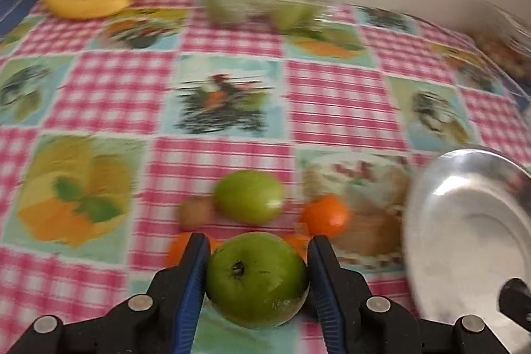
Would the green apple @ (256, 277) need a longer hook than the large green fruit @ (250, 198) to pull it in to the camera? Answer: No
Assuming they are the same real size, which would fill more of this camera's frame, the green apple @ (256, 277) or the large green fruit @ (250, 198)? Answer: The green apple
